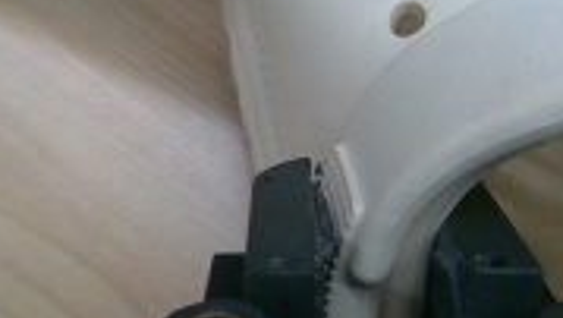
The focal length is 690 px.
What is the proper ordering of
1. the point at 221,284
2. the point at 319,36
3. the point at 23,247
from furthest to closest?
the point at 23,247 → the point at 319,36 → the point at 221,284

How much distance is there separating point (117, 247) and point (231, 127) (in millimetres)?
50

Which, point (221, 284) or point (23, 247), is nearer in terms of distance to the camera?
point (221, 284)

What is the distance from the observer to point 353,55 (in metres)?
0.117

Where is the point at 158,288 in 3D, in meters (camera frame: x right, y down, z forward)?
(-0.035, 0.038, 0.199)

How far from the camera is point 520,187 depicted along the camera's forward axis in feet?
0.608

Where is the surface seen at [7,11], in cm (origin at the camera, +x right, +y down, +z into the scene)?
(-8.9, -4.8, 22.7)

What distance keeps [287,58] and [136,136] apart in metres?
0.089

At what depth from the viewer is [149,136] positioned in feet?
0.701

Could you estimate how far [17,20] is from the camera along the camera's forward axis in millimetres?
226

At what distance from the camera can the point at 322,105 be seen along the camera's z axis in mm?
120

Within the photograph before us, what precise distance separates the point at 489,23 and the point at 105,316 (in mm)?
147

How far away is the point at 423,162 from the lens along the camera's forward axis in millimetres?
80

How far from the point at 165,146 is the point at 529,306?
0.152 m

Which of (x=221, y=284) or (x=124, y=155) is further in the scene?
(x=124, y=155)

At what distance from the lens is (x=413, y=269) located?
3.49 inches

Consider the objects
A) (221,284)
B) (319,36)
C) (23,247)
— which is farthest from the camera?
(23,247)

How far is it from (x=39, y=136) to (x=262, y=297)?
0.508 ft

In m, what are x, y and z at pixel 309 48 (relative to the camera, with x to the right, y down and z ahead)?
(0.005, -0.021, 0.130)

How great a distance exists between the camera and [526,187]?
0.607 feet

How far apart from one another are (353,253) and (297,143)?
4.7 centimetres

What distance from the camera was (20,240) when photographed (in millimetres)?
203
